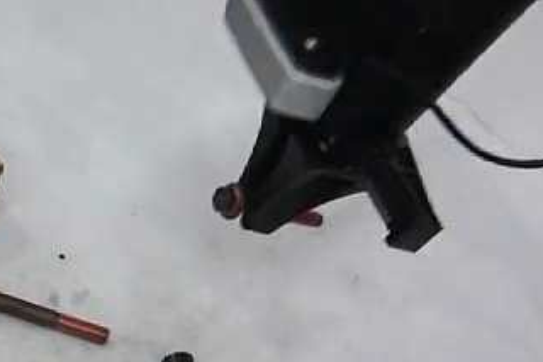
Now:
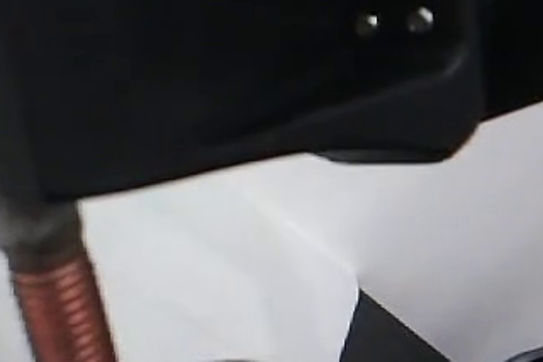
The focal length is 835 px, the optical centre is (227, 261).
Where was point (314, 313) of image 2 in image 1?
out of view
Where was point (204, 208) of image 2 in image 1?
out of view
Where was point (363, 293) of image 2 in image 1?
out of view
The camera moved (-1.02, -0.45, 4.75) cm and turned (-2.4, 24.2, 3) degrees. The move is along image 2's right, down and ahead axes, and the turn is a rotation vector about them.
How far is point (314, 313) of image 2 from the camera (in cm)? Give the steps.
Match in image 1: out of view, so can't triangulate
Depth ≈ 68.7 cm
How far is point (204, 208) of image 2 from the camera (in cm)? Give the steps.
Match in image 1: out of view, so can't triangulate
Depth ≈ 69.6 cm
